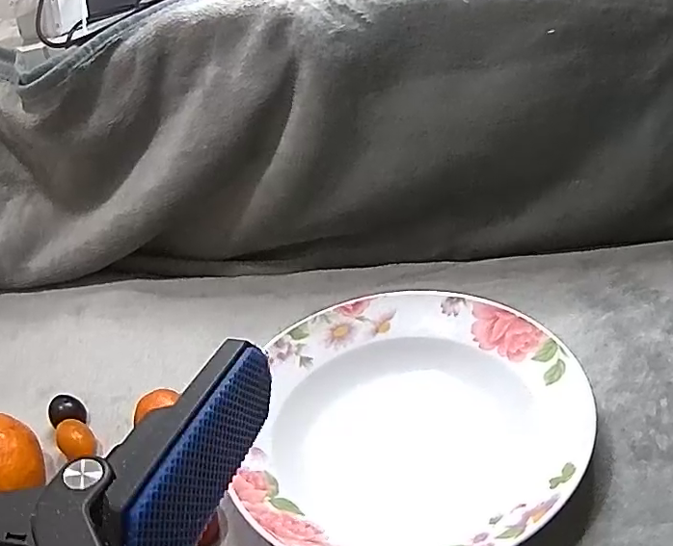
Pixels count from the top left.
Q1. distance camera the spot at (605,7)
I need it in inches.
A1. 11.9 in or so.

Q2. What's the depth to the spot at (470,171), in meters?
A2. It's about 0.377 m away.

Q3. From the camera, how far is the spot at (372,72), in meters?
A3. The spot at (372,72) sits about 0.348 m away.

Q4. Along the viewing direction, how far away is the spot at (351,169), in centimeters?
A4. Its depth is about 38.3 cm.

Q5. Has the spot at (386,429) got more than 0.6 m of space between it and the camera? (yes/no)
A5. No

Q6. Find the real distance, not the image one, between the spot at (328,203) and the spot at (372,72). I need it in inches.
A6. Best guess: 3.7 in.

